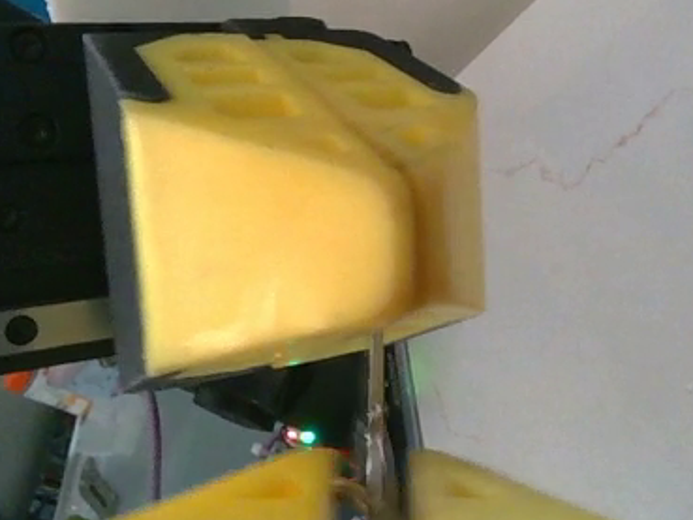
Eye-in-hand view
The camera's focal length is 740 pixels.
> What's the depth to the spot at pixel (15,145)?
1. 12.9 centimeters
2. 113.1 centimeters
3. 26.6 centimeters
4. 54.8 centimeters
1. 12.9 centimeters
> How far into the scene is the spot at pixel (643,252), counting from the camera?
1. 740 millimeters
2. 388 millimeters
2. 388 millimeters
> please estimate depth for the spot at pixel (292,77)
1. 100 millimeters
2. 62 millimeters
1. 100 millimeters
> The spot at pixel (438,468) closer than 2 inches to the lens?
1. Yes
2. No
2. No
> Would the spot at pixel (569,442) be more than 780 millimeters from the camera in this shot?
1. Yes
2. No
2. No
